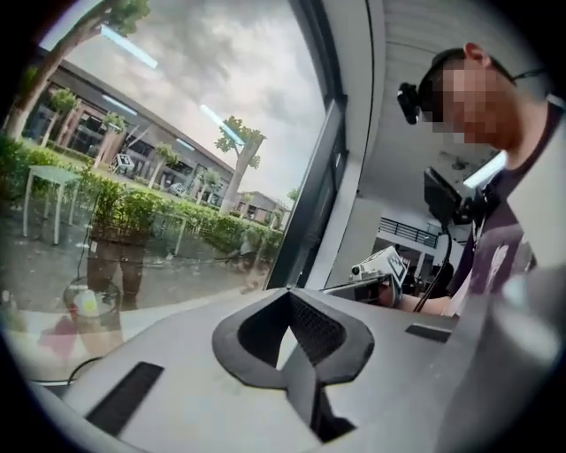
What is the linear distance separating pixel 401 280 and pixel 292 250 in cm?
65.5

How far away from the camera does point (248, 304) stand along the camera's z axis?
2.86 inches

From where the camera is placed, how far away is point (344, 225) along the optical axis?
4.952 ft

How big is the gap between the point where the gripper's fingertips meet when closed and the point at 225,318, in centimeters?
6.6

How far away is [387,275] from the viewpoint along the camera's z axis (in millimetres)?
183

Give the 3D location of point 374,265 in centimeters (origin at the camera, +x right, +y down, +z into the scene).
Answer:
(16.7, 7.5, 21.8)

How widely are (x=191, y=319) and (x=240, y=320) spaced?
0.085ft

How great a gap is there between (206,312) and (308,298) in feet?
0.204

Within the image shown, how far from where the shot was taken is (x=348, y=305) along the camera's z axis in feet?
0.227

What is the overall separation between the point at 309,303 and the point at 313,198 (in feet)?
2.564

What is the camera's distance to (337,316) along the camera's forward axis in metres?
0.061

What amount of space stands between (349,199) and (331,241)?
1.842 ft

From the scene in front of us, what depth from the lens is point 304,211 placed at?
81.4cm

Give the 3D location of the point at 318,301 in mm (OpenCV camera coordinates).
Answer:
(21, 48, 77)

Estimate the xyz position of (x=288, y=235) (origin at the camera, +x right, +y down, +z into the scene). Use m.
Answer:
(0.022, 0.062, 0.822)

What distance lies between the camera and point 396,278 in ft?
0.584

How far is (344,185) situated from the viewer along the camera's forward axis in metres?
1.565

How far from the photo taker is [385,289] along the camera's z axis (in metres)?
0.178
